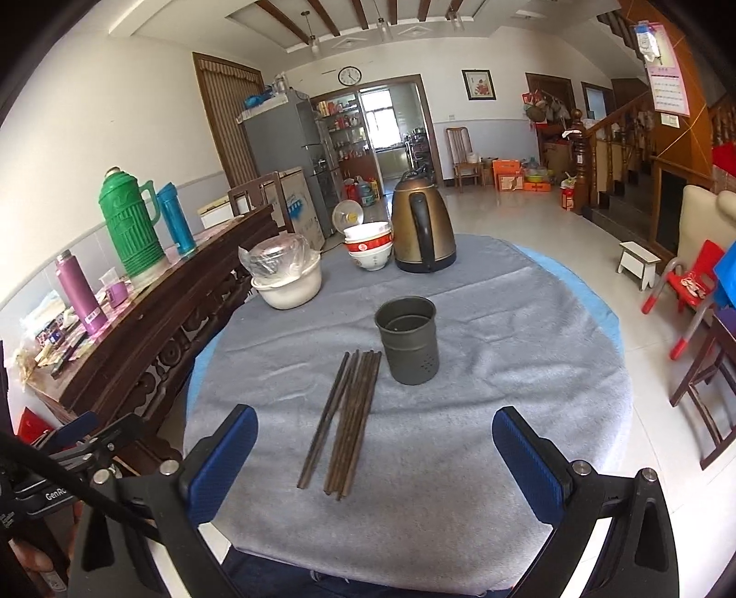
the point at [414, 530] depth value ... 228 mm
depth of the point at [490, 145] ... 3636 mm
farther from camera (the point at [558, 290] vs the point at [601, 326]) ... the point at [558, 290]
estimated depth of the point at [513, 488] ... 235 mm
the point at [474, 519] distance from lens ... 221 mm
the point at [328, 364] depth (from camera) ... 466 mm
